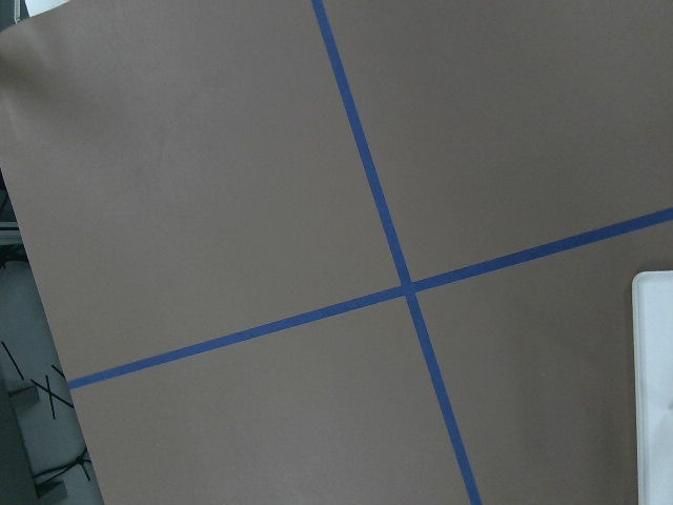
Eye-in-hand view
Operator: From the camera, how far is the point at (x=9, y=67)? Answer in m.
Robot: 0.537 m
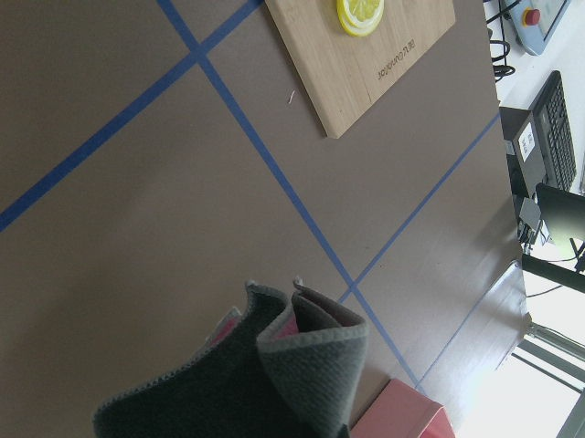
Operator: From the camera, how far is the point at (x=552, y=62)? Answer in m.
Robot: 0.994 m
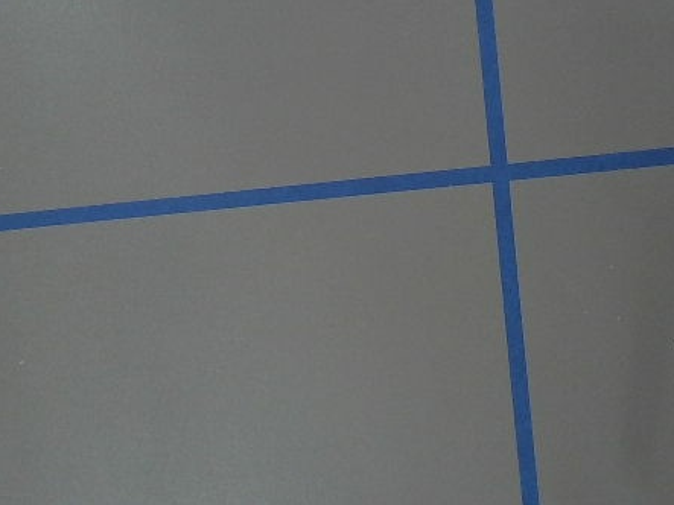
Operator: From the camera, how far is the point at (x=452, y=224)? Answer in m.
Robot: 0.413 m
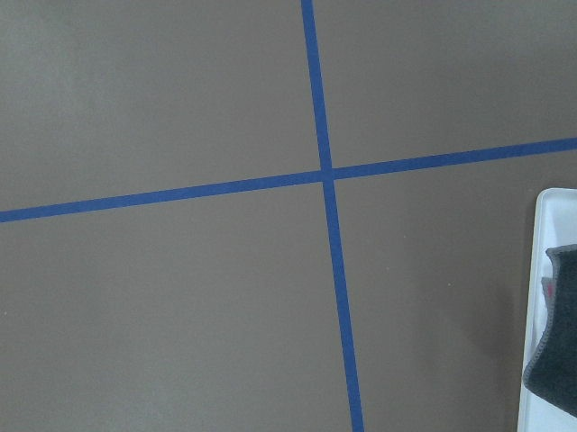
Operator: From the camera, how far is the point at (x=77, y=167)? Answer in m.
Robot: 0.383 m
